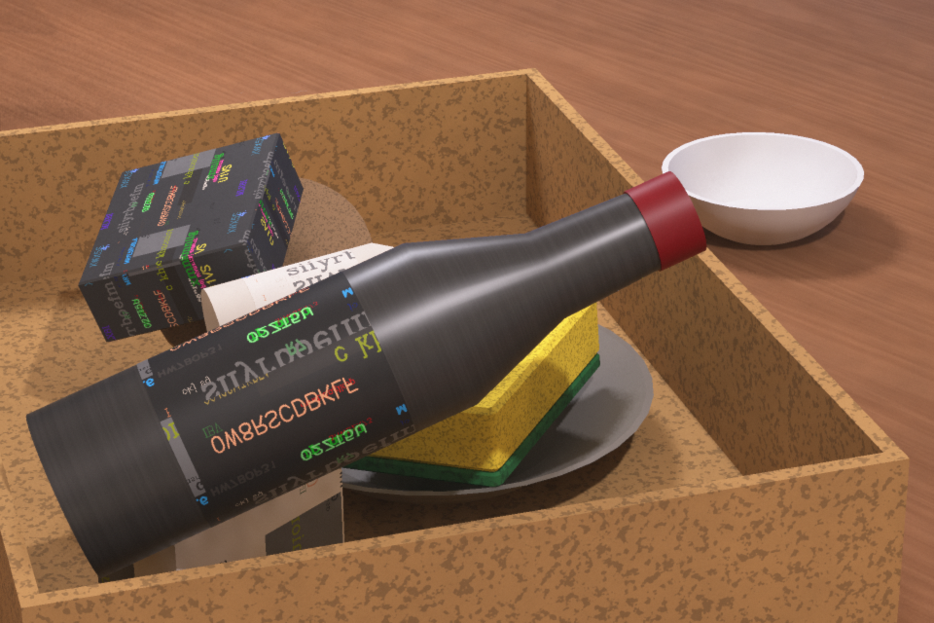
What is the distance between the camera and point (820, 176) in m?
1.209

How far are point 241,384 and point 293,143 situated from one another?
1.205 feet

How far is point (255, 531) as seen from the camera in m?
0.864

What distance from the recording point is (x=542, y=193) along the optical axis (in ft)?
3.862

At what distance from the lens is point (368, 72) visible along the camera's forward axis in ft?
4.572

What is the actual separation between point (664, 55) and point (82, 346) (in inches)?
18.21

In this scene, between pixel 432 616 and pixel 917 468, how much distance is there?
0.262m

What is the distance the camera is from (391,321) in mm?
806

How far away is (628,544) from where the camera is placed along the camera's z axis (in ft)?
2.685

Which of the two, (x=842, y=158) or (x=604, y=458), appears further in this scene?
(x=842, y=158)

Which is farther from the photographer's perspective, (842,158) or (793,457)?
(842,158)

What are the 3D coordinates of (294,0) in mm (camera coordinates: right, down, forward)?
(-105, -189, 1508)

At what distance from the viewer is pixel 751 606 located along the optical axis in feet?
2.771

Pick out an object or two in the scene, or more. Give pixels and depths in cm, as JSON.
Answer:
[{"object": "bowl", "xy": [765, 184], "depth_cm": 122.0}, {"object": "box", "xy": [189, 234], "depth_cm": 96.7}]

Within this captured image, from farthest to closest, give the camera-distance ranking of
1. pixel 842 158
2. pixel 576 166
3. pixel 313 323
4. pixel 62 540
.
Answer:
pixel 842 158 → pixel 576 166 → pixel 62 540 → pixel 313 323

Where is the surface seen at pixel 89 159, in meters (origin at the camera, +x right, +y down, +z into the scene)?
(-0.172, -0.069, 1.128)

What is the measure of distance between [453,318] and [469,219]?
0.394 metres

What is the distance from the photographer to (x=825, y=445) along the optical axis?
88.9cm
